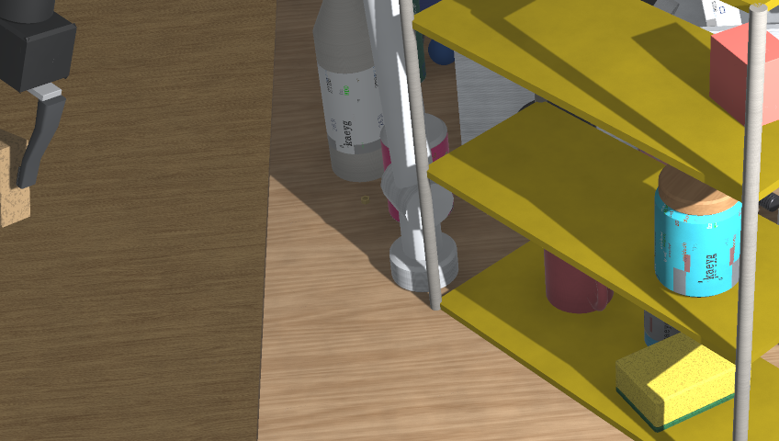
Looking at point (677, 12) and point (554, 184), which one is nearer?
point (554, 184)

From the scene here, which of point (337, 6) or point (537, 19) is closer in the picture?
point (537, 19)

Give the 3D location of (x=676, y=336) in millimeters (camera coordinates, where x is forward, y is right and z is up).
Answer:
(1677, 278, -113)

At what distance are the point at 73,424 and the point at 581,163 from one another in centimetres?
145.0

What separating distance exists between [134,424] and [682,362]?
1.428m

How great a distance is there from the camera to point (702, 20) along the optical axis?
2.209 m

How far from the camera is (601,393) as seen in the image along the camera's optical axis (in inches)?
66.21

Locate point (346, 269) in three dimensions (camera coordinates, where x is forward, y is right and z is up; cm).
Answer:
(188.3, -4.7, -5.4)

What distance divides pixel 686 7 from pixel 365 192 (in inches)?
21.21

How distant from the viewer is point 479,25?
5.196 ft

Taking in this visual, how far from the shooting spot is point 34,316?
3.123 metres

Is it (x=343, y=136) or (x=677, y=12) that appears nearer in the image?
(x=343, y=136)

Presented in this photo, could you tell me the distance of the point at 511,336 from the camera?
69.26 inches

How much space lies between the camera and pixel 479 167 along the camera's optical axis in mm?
1702

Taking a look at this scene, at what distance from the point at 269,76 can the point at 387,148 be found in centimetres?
184.0

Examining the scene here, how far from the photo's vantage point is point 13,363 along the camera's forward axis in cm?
302.6

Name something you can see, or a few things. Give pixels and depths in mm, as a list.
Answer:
- sponge [674,380]: 1628 mm

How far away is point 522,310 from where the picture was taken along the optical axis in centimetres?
178.9
